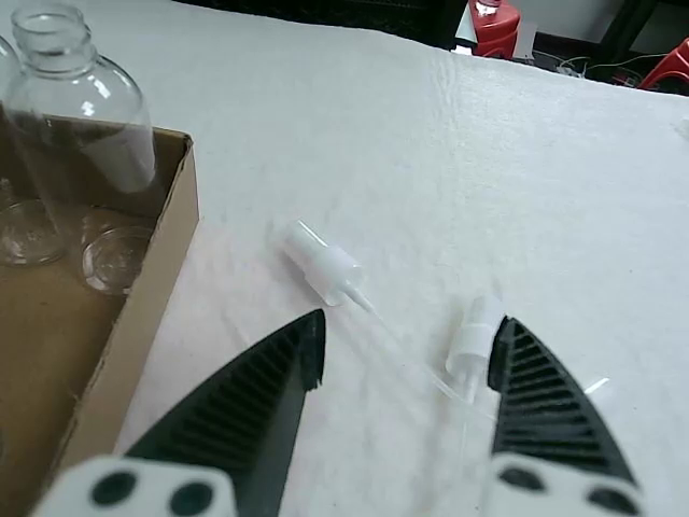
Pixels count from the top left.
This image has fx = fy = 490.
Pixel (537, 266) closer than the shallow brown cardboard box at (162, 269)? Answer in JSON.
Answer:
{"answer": false}
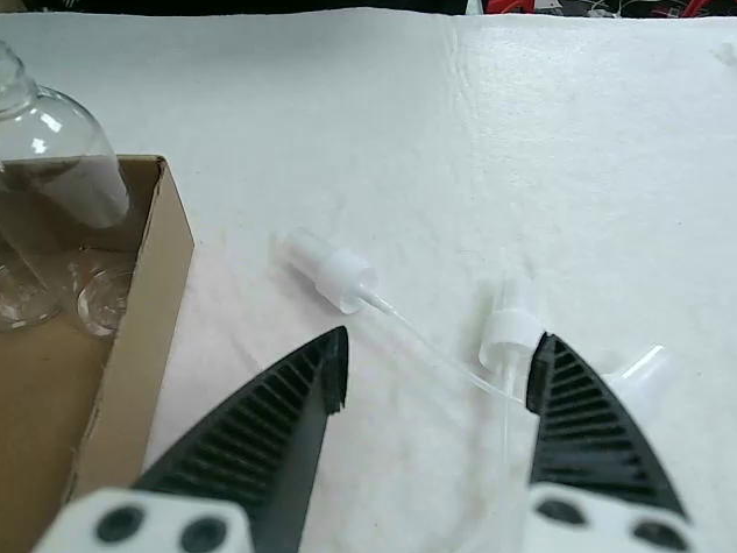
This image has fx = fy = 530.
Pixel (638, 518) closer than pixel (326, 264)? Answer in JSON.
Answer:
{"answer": true}
